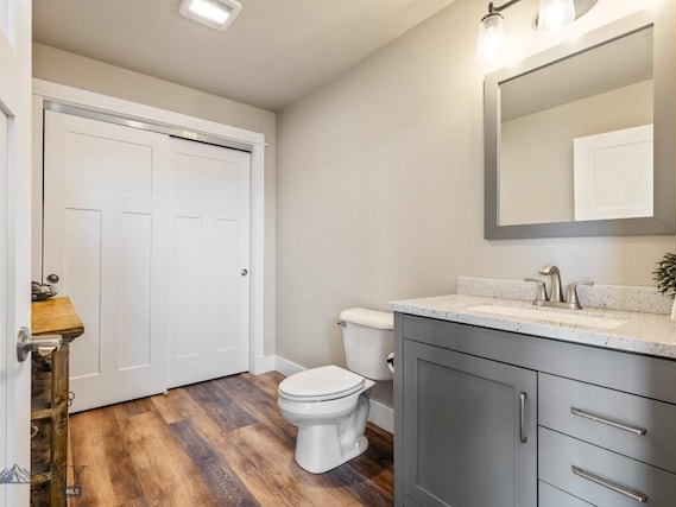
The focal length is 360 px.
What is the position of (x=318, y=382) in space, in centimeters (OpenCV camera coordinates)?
(-10, 65, 180)

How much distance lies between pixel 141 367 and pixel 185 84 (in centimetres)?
211

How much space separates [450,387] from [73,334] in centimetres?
126

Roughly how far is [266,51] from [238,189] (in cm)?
114

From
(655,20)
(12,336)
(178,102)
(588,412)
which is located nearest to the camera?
(12,336)

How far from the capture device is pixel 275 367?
10.3ft

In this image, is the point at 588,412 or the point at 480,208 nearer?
the point at 588,412

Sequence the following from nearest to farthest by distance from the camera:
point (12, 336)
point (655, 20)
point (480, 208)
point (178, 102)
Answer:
1. point (12, 336)
2. point (655, 20)
3. point (480, 208)
4. point (178, 102)

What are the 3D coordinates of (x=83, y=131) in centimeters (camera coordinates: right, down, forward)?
(-168, -81, 228)

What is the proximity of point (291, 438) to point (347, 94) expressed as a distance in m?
2.21

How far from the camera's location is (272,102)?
295 centimetres

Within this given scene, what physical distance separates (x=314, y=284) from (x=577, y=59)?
197 cm

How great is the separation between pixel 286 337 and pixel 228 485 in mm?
1441

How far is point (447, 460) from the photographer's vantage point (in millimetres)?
1260

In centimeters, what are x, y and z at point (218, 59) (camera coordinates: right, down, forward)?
(-79, -126, 229)

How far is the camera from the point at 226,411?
2345mm

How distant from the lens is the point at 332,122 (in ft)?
8.43

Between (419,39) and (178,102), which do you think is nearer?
(419,39)

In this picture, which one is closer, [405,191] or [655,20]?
[655,20]

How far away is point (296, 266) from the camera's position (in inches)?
114

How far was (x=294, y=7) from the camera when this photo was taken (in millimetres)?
1834

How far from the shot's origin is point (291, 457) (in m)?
1.83

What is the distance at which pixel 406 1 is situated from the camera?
181 centimetres
